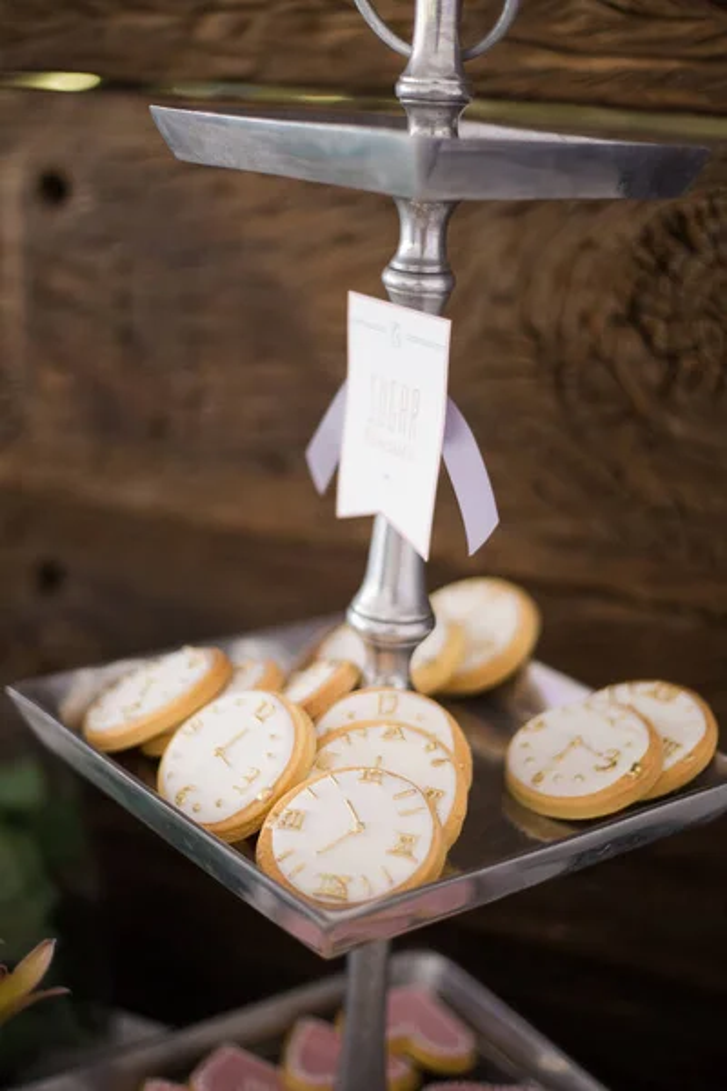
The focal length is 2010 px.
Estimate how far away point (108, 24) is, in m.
0.95
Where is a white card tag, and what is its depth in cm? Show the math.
Pixel: (393, 417)
Opposite edges: (393, 304), (417, 551)
Span in pixels = √((417 − 393)² + (551 − 304)²) = 248 px
Actual span ≈ 8.6 cm
Depth = focal length × actual span ÷ span in pixels = 2010 × 8.6 ÷ 248 = 69.7 cm
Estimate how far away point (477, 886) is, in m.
0.64
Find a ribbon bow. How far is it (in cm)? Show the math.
Pixel: (453, 460)
Opposite edges: (315, 431), (493, 493)
Span in pixels = √((493 − 315)² + (493 − 431)²) = 188 px
Actual span ≈ 6.5 cm
Depth = focal length × actual span ÷ span in pixels = 2010 × 6.5 ÷ 188 = 69.5 cm
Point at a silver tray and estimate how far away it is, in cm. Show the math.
Pixel: (429, 155)
Opposite edges: (162, 133), (691, 177)
Span in pixels = √((691 − 162)² + (177 − 133)²) = 531 px
Actual span ≈ 16.6 cm
Depth = focal length × actual span ÷ span in pixels = 2010 × 16.6 ÷ 531 = 62.8 cm
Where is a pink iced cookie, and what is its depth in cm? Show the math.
Pixel: (429, 1031)
Opposite edges: (389, 997), (469, 1068)
Span in pixels = √((469 − 389)² + (1068 − 997)²) = 107 px
Actual span ≈ 4.7 cm
Depth = focal length × actual span ÷ span in pixels = 2010 × 4.7 ÷ 107 = 88.3 cm
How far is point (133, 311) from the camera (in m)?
1.00
